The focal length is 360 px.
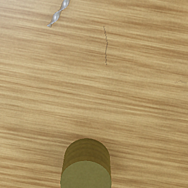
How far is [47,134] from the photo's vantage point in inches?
8.67

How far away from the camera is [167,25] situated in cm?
19.6

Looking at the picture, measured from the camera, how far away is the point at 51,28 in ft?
0.647

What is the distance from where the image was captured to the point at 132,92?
0.690 feet

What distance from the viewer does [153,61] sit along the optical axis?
204 mm

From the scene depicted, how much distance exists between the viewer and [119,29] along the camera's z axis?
19.7 centimetres

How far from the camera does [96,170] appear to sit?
0.653ft
